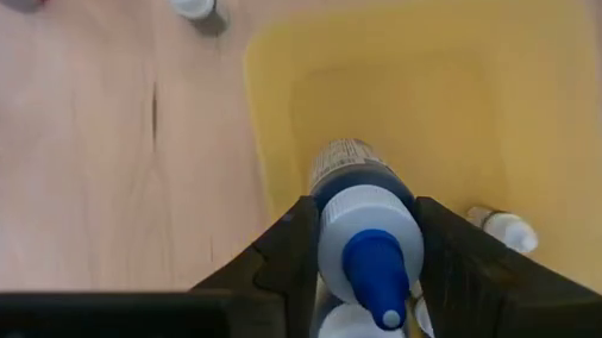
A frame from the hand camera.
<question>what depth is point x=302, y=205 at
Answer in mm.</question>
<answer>101 millimetres</answer>
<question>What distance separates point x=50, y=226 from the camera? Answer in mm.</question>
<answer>210 millimetres</answer>
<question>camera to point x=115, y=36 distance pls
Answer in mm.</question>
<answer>208 millimetres</answer>
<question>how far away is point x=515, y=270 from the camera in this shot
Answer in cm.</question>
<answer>6.2 centimetres</answer>
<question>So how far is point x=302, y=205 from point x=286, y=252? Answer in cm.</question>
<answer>2.7 centimetres</answer>
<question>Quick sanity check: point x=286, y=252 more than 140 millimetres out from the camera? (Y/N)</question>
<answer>N</answer>
